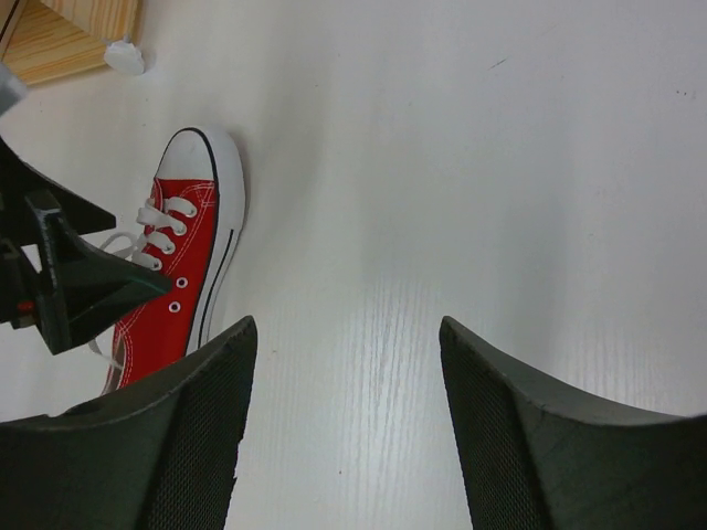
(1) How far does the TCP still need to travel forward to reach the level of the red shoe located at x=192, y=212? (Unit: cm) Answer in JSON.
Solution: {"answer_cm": 16.1}
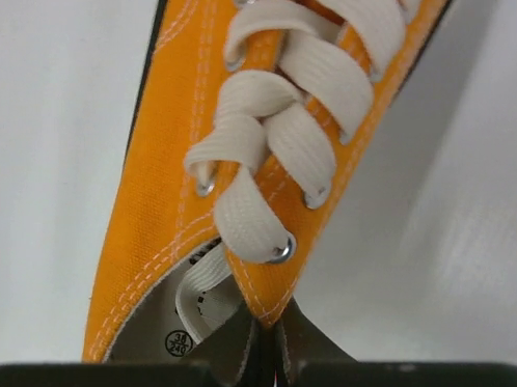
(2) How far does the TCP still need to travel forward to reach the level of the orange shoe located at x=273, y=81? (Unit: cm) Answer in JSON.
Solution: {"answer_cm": 2.2}
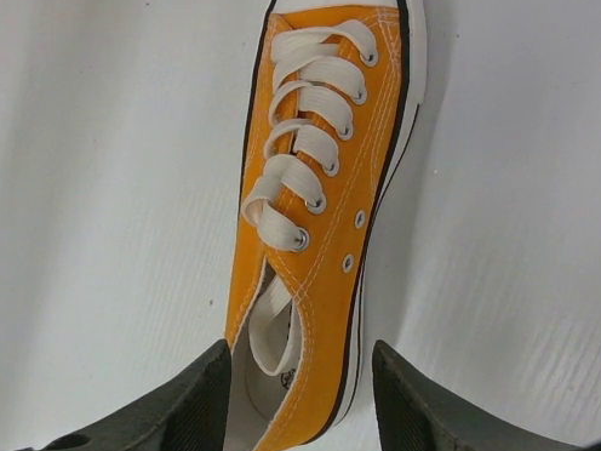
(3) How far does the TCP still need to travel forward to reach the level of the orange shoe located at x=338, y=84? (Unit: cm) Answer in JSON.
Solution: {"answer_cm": 10.2}
